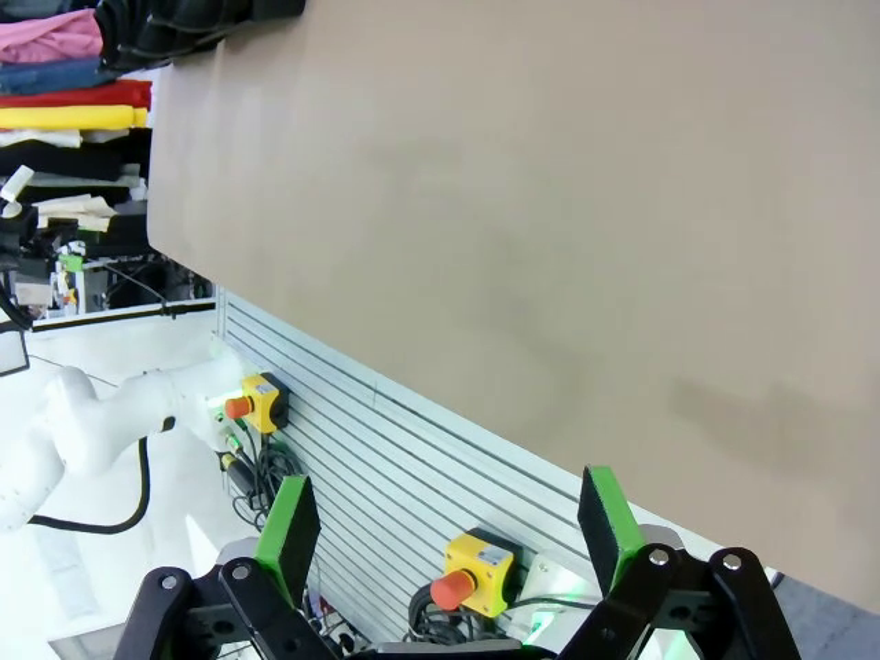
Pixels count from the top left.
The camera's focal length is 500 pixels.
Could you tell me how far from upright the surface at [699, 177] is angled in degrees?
90°
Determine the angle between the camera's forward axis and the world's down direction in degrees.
42°
